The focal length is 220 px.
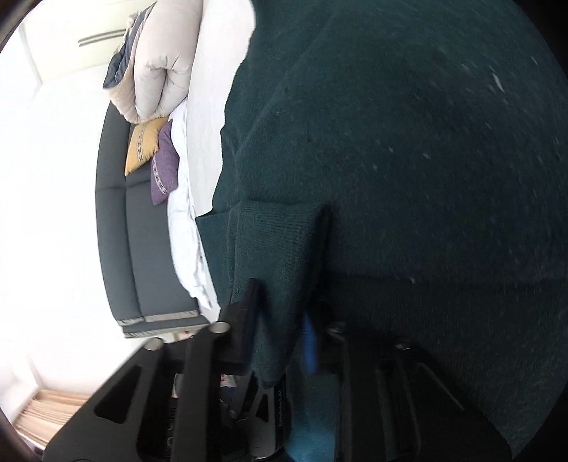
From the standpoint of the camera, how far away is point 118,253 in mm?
1387

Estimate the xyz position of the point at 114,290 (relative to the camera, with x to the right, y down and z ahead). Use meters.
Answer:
(-1.233, 0.429, 1.336)

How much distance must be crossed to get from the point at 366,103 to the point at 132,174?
5.729 feet

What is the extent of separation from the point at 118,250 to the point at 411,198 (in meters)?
1.82

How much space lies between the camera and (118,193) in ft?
4.54

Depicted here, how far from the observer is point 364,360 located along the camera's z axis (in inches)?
2.36

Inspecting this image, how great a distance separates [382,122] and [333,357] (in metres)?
0.09

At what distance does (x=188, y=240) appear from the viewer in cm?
105.0

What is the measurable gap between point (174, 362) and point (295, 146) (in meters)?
0.12

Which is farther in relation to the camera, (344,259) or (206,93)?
(206,93)

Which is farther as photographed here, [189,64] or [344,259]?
[189,64]

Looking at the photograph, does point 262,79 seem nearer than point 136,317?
Yes

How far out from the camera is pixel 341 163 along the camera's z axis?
0.09 meters

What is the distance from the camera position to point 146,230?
1468mm

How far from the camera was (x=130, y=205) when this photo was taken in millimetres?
1427

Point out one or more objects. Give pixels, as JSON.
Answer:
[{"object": "sweater", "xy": [280, 249]}]

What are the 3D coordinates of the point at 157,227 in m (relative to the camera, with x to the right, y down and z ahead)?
(-0.875, -0.053, 1.487)

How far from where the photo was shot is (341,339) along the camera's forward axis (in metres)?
0.07
